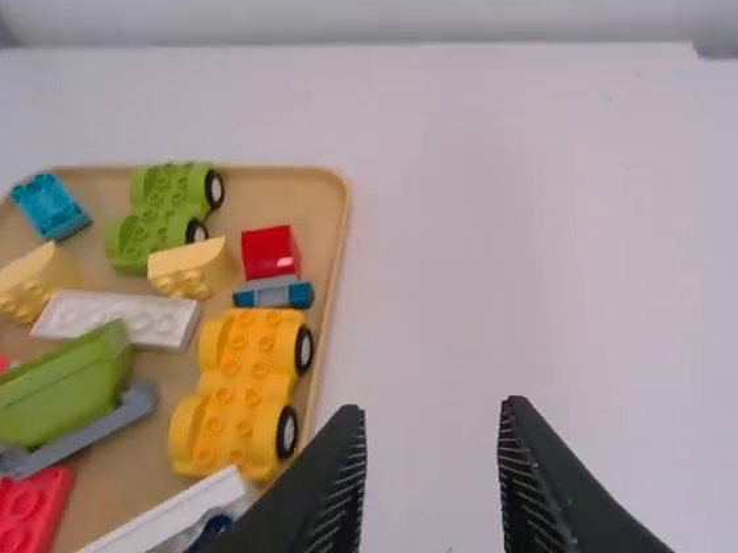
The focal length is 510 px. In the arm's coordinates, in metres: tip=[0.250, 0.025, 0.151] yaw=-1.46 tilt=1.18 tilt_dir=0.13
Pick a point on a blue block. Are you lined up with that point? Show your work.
Blue block: pixel (49, 204)
Where the gripper would land if lowered vertically: below the image
Gap right in the image ≈ -0.288 m
Gap up in the image ≈ 0.232 m
Image right, in the arm's axes = (cos(yaw), sin(yaw)) = (cos(-1.46), sin(-1.46)) = (0.111, -0.994)
Image up, in the arm's axes = (-sin(yaw), cos(yaw)) = (0.994, 0.111)
Move = gap right × image right + gap up × image up = -0.288 × (0.111, -0.994) + 0.232 × (0.994, 0.111) = (0.199, 0.312) m
Target = tip + move = (0.250, 0.025) + (0.199, 0.312) = (0.449, 0.337) m
Length of the move = √(0.199² + 0.312²) = 0.370 m
Lined up (within 0.02 m)? 0.370 ≥ 0.02, so no
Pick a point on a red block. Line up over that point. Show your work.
Red block: pixel (268, 250)
Where the gripper would land if lowered vertically: below the image
Gap right in the image ≈ -0.114 m
Gap up in the image ≈ 0.181 m
Image right, in the arm's axes = (cos(yaw), sin(yaw)) = (cos(-1.46), sin(-1.46)) = (0.111, -0.994)
Image up, in the arm's axes = (-sin(yaw), cos(yaw)) = (0.994, 0.111)
Move = gap right × image right + gap up × image up = -0.114 × (0.111, -0.994) + 0.181 × (0.994, 0.111) = (0.167, 0.133) m
Target = tip + move = (0.250, 0.025) + (0.167, 0.133) = (0.417, 0.158) m
Length of the move = √(0.167² + 0.133²) = 0.213 m
Lined up to begin with (within 0.02 m)? 0.213 ≥ 0.02, so no
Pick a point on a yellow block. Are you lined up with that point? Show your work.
Yellow block: pixel (184, 271)
Where the gripper would land if lowered vertically: below the image
Gap right in the image ≈ -0.160 m
Gap up in the image ≈ 0.160 m
Image right, in the arm's axes = (cos(yaw), sin(yaw)) = (cos(-1.46), sin(-1.46)) = (0.111, -0.994)
Image up, in the arm's axes = (-sin(yaw), cos(yaw)) = (0.994, 0.111)
Move = gap right × image right + gap up × image up = -0.160 × (0.111, -0.994) + 0.160 × (0.994, 0.111) = (0.141, 0.177) m
Target = tip + move = (0.250, 0.025) + (0.141, 0.177) = (0.391, 0.202) m
Length of the move = √(0.141² + 0.177²) = 0.226 m
Lined up (within 0.02 m)? 0.226 ≥ 0.02, so no
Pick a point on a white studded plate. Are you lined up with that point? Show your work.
White studded plate: pixel (154, 319)
Where the gripper would land if lowered vertically: below the image
Gap right in the image ≈ -0.180 m
Gap up in the image ≈ 0.137 m
Image right, in the arm's axes = (cos(yaw), sin(yaw)) = (cos(-1.46), sin(-1.46)) = (0.111, -0.994)
Image up, in the arm's axes = (-sin(yaw), cos(yaw)) = (0.994, 0.111)
Move = gap right × image right + gap up × image up = -0.180 × (0.111, -0.994) + 0.137 × (0.994, 0.111) = (0.116, 0.194) m
Target = tip + move = (0.250, 0.025) + (0.116, 0.194) = (0.366, 0.219) m
Length of the move = √(0.116² + 0.194²) = 0.226 m
Lined up (within 0.02 m)? 0.226 ≥ 0.02, so no
